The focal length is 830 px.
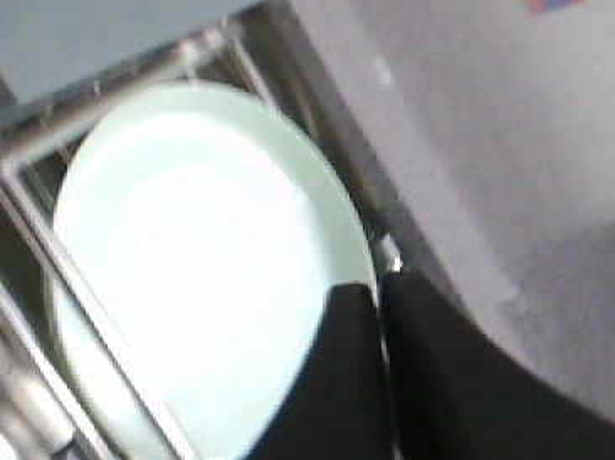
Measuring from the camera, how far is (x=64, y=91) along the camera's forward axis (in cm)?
28.5

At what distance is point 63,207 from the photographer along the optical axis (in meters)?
0.298

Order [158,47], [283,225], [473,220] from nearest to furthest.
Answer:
[158,47] → [283,225] → [473,220]

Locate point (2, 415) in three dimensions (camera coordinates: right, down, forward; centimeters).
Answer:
(-8.7, 5.2, 24.5)

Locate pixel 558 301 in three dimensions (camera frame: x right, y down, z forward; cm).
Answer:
(19.0, 5.3, 63.9)

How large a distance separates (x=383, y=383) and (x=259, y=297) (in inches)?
12.08

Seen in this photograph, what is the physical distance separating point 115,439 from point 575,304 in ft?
1.512

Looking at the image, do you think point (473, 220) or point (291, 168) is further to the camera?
point (473, 220)

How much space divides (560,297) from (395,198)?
0.234m

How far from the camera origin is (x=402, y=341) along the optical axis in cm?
10.1

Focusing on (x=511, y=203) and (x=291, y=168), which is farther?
(x=511, y=203)

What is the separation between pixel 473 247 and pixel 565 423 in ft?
1.526

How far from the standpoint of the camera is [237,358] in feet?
1.257

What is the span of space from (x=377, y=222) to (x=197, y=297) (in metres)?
0.135

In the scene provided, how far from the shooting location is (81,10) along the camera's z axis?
0.295 m

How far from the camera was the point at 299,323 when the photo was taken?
0.417m

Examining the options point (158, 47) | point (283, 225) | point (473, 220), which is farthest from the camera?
point (473, 220)

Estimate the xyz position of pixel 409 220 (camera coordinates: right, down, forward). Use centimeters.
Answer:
(5.8, -0.5, 47.6)

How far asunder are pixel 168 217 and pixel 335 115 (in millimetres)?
137

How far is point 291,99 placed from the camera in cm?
44.5

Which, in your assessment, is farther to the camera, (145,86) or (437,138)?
(437,138)

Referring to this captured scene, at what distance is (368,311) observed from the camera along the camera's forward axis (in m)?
0.110

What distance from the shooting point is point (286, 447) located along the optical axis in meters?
0.078
